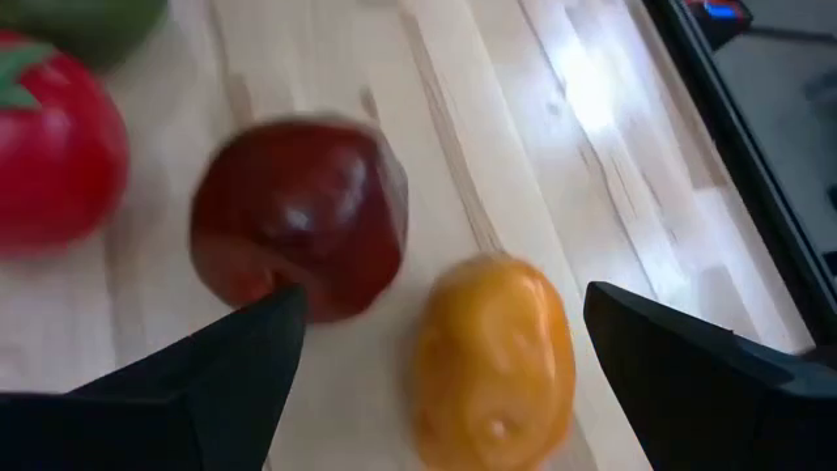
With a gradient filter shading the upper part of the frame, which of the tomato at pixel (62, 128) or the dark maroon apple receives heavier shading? the tomato
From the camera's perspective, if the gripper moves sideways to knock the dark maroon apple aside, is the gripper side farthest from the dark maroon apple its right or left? right
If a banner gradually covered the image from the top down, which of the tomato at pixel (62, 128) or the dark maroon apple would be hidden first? the tomato
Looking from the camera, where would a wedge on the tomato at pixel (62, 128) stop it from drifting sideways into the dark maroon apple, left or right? right
